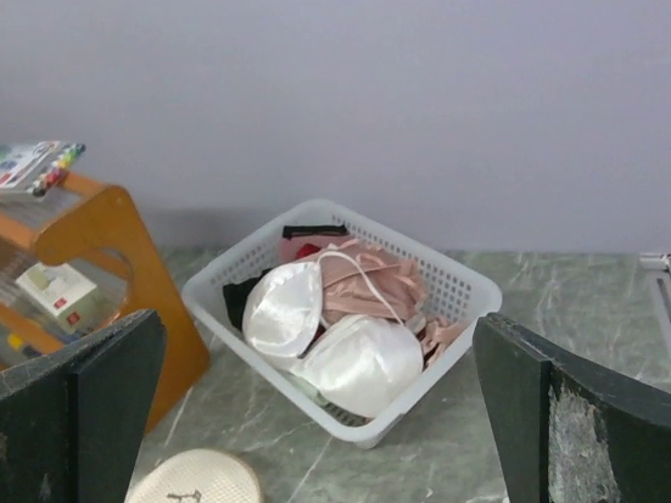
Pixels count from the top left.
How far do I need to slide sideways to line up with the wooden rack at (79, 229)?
9.7 in left

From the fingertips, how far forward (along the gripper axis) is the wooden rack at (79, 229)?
About 10.5 in

